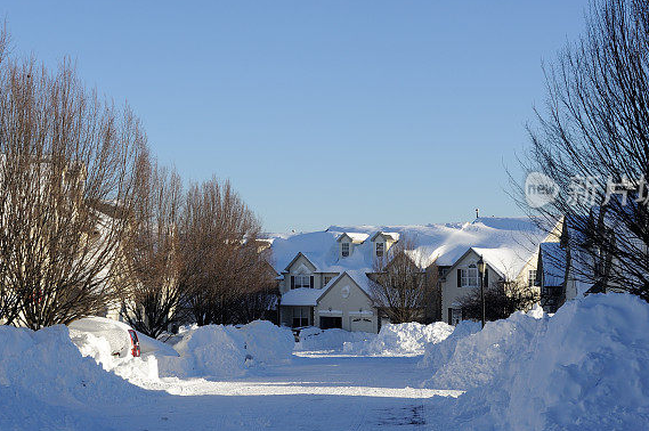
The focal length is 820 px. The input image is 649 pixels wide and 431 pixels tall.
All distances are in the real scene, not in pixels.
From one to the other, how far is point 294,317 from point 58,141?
160 ft

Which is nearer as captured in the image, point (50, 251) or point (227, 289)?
point (50, 251)

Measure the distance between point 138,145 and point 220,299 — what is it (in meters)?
16.1

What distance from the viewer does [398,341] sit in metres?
42.4

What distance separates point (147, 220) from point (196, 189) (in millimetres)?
10572

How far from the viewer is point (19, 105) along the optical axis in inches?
782

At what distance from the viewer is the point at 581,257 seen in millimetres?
15919

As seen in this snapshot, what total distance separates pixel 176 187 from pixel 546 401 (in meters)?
27.6

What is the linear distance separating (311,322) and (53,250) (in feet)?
156

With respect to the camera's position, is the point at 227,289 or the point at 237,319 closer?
the point at 227,289

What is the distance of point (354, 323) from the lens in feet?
207

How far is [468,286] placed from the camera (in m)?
59.2

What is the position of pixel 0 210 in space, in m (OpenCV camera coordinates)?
(-7.64, -0.12, 19.32)

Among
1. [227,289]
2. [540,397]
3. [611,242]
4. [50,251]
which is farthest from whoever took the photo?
[227,289]

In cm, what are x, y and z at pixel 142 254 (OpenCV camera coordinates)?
(-585, 126, 2633)

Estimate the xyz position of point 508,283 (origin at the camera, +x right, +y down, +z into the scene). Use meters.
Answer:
(10.61, 3.92, 47.63)

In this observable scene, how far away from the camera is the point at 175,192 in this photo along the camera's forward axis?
36.6 metres

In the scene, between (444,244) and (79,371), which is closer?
(79,371)

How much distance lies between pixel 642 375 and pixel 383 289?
44709 millimetres

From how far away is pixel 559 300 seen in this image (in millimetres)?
43240

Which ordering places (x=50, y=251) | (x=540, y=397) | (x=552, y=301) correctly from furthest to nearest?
(x=552, y=301) > (x=50, y=251) > (x=540, y=397)

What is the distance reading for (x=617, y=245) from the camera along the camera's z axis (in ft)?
49.9

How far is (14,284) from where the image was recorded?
1991 centimetres
